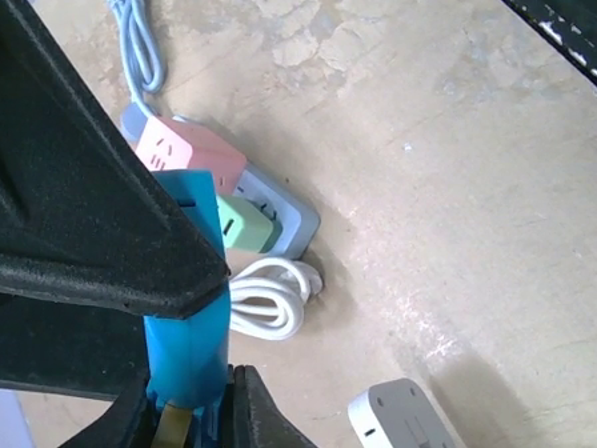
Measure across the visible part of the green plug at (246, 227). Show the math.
Actual size ≈ 3.5 cm
Opposite edges: (246, 200), (246, 250)
Apparent size = 250 - 200 = 50 px
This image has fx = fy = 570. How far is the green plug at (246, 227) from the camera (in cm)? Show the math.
Distance from the camera = focal length * actual size / apparent size = 570 * 3.5 / 50 = 39.9 cm
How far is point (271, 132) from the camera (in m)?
0.46
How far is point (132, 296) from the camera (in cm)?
10.0
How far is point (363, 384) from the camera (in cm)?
41.0
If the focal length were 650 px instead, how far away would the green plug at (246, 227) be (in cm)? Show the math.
Distance from the camera = focal length * actual size / apparent size = 650 * 3.5 / 50 = 45.5 cm
